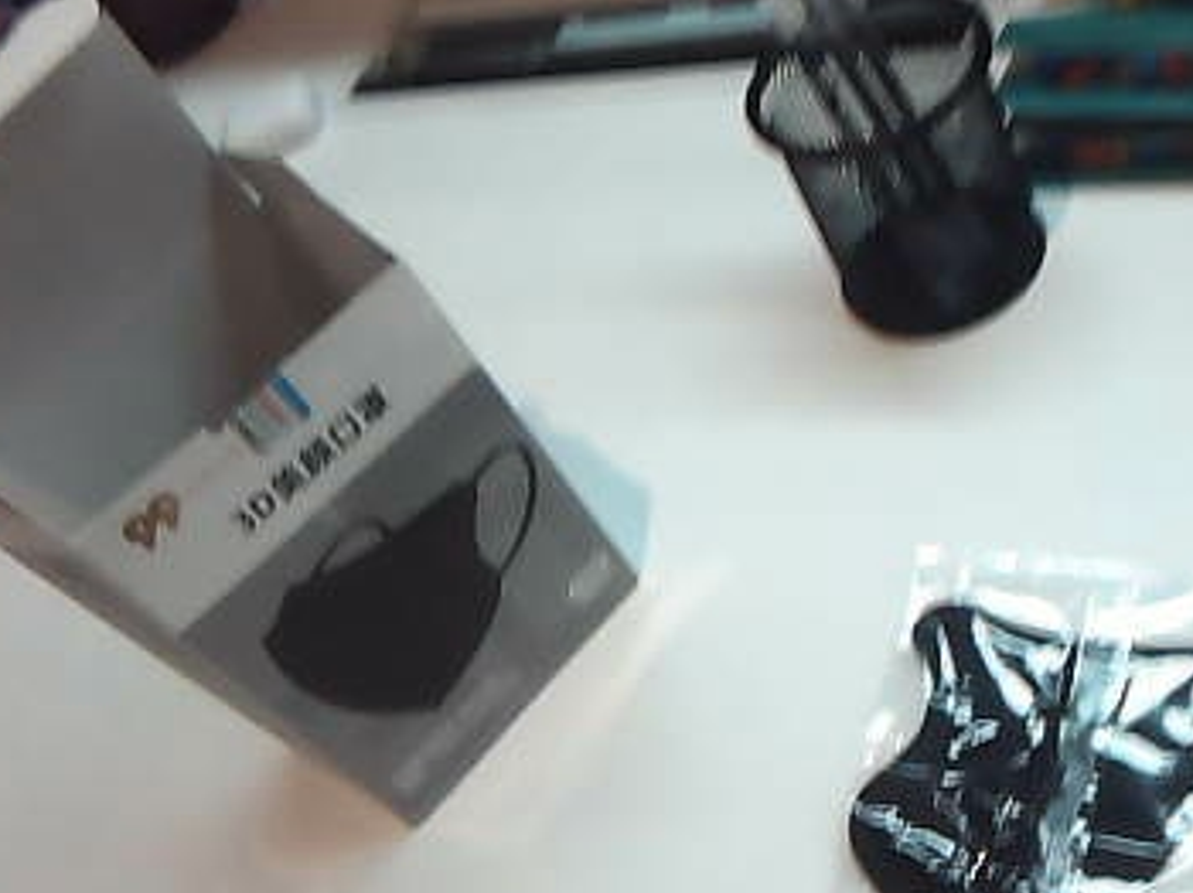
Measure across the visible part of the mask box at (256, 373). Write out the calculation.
Real size ≈ 13.4 cm
Edge pixels: (69, 591), (370, 242)
Size in the image = √((370 - 69)² + (591 - 242)²) = 461 px
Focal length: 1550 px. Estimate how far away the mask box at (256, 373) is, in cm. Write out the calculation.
Distance = focal length × real size / size in the image = 1550 × 13.4 / 461 = 45.1 cm
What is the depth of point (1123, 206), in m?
0.60
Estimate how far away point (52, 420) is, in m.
0.47
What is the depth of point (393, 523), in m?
0.48
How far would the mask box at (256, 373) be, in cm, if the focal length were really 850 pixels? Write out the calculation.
Distance = focal length × real size / size in the image = 850 × 13.4 / 461 = 24.7 cm
